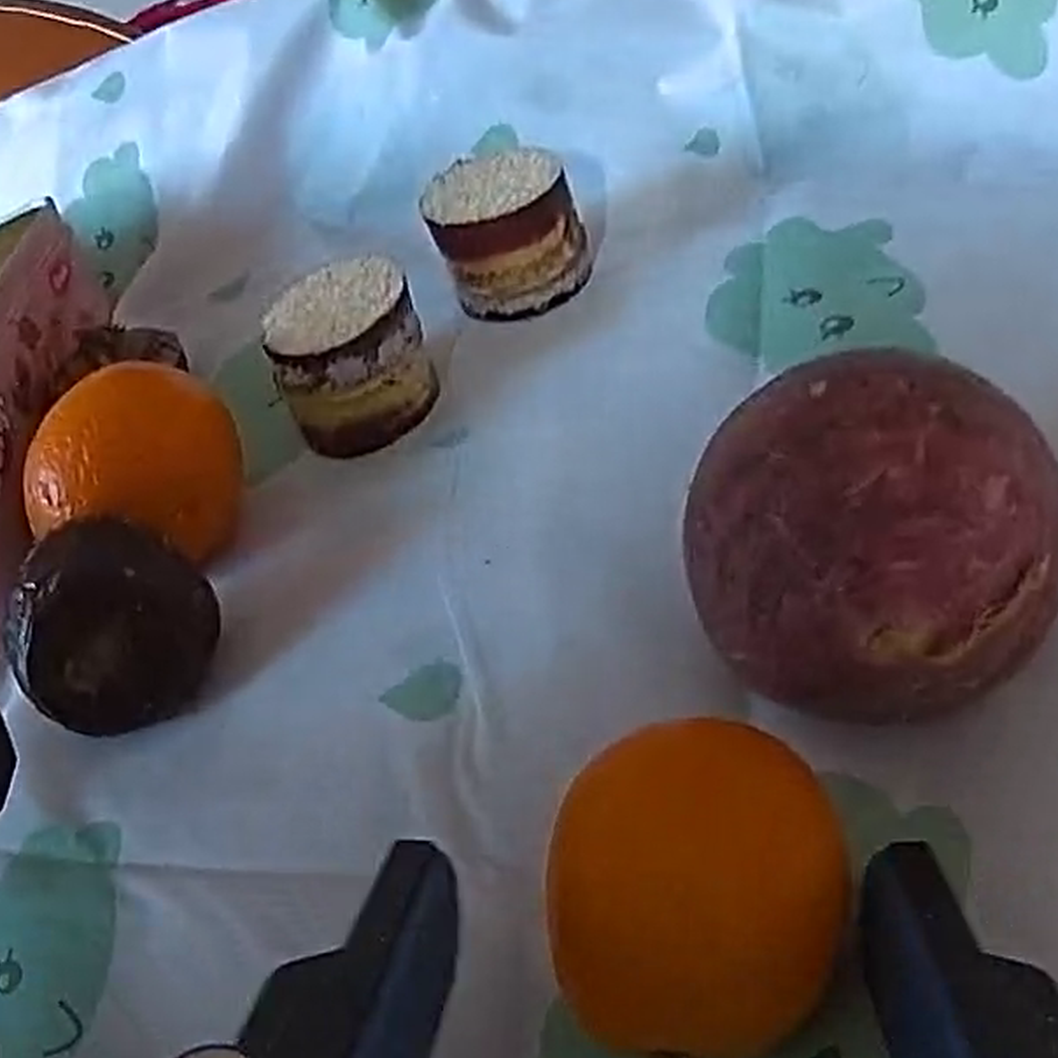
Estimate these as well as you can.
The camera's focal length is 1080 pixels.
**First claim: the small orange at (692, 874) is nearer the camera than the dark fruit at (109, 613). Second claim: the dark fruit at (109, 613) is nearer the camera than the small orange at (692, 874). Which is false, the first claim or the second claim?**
The second claim

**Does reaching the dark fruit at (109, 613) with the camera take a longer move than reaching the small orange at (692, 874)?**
Yes

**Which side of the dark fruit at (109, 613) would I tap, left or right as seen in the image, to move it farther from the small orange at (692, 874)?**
Right

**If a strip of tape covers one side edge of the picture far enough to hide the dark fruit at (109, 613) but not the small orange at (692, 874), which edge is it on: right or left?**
Left

